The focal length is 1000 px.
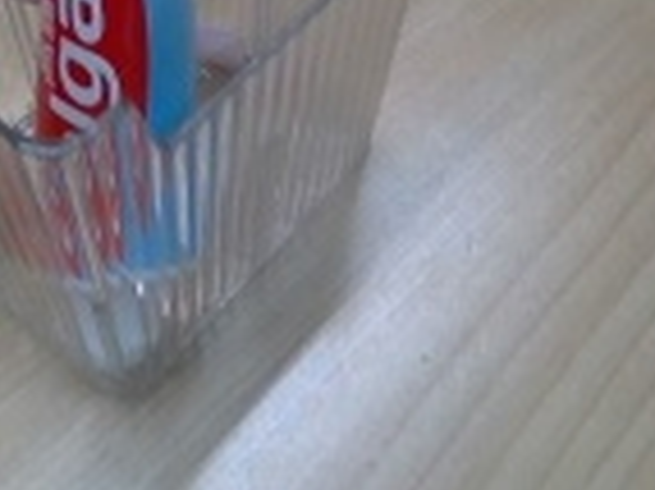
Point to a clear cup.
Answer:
(180, 240)

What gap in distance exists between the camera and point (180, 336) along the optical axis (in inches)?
8.97

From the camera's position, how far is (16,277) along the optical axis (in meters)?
0.197

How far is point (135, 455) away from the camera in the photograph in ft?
0.727

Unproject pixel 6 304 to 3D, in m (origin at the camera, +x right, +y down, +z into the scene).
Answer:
(-0.075, 0.014, 0.226)

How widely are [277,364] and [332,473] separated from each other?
0.028 metres

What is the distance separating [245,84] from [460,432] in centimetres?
10.1

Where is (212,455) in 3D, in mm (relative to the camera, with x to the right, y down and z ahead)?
(-26, 46, 223)

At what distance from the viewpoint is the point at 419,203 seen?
0.260 metres

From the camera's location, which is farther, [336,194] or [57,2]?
[336,194]

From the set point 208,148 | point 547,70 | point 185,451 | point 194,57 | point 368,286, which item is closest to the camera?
point 208,148

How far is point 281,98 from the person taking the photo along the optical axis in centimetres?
18.8

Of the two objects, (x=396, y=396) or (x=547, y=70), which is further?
(x=547, y=70)

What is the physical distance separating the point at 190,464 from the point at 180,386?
1.8 cm

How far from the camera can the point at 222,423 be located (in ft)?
0.744

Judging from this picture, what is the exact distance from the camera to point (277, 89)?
0.602 ft

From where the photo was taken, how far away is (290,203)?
235 mm

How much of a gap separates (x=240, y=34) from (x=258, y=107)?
10.0 cm
